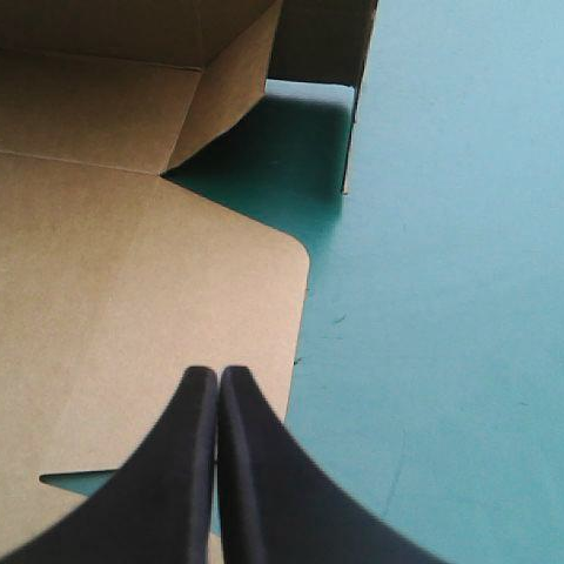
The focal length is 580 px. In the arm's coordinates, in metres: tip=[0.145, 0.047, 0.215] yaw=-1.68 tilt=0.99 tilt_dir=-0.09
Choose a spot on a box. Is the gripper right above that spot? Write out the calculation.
Box: pixel (13, 295)
Spot straight below the gripper: (218, 535)
Error right in the image ≈ -0.105 m
Error up in the image ≈ 0.109 m
Image right, in the arm's axes = (cos(yaw), sin(yaw)) = (cos(-1.68), sin(-1.68)) = (-0.109, -0.994)
Image up, in the arm's axes = (-sin(yaw), cos(yaw)) = (0.994, -0.109)
Move = error right × image right + error up × image up = -0.105 × (-0.109, -0.994) + 0.109 × (0.994, -0.109) = (0.120, 0.092) m
Target = tip + move = (0.145, 0.047) + (0.120, 0.092) = (0.265, 0.139) m
Length of the move = √(0.120² + 0.092²) = 0.151 m
Lined up (within 0.02 m)? 0.151 ≥ 0.02, so no
